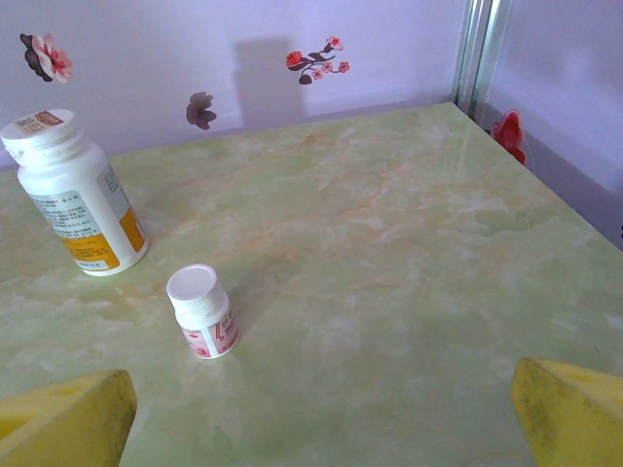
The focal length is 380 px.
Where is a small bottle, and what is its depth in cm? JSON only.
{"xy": [202, 311], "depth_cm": 19.1}
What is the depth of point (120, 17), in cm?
34.6
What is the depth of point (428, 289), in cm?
24.2
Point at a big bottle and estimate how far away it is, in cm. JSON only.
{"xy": [78, 195], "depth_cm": 22.6}
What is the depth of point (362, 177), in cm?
34.0
